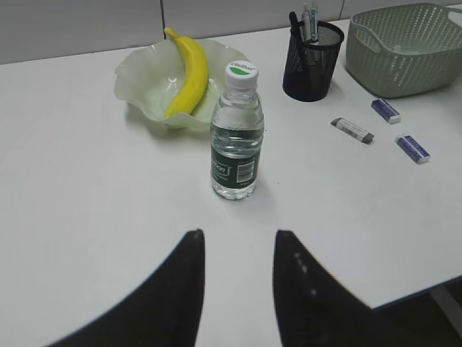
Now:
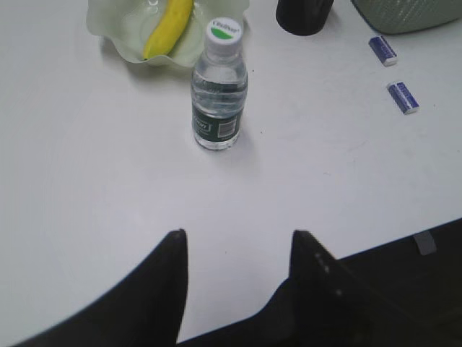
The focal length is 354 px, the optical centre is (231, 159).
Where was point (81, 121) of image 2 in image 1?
[103, 176]
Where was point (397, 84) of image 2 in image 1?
[405, 137]
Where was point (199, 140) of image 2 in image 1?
[217, 189]
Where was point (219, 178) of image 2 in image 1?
[239, 224]
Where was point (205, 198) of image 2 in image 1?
[225, 244]
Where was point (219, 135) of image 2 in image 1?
[237, 179]
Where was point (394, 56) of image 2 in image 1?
[397, 114]
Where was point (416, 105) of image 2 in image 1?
[427, 155]
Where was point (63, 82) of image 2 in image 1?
[89, 144]
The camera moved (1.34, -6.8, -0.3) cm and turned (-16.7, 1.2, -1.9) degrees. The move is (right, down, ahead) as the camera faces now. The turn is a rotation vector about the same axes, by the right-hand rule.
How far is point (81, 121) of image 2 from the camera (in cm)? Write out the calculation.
Same point in image 1: (103, 176)
Lens distortion: small
Corrected for the turn = (103, 176) rotated by (16.7, -1.2, 1.9) degrees = (92, 66)
Parallax in y = 66 - 121 = -55 px
Pixels from centre = 66 - 159 = -93 px
Depth = (focal length · move down - pixels from centre · move ahead) / parallax = (354 · (-6.8) - (-93) · (-0.3)) / (-55) = (-2407.2 - 27.9) / (-55) = -2435.1 / (-55) = 44.3 cm
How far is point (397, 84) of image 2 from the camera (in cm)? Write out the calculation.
Same point in image 1: (405, 137)
Lens distortion: small
Corrected for the turn = (405, 137) rotated by (16.7, -1.2, 1.9) degrees = (409, 35)
Parallax in y = 35 - 84 = -49 px
Pixels from centre = 35 - 159 = -124 px
Depth = (focal length · move down - pixels from centre · move ahead) / parallax = (354 · (-6.8) - (-124) · (-0.3)) / (-49) = (-2407.2 - 37.2) / (-49) = -2444.4 / (-49) = 49.9 cm
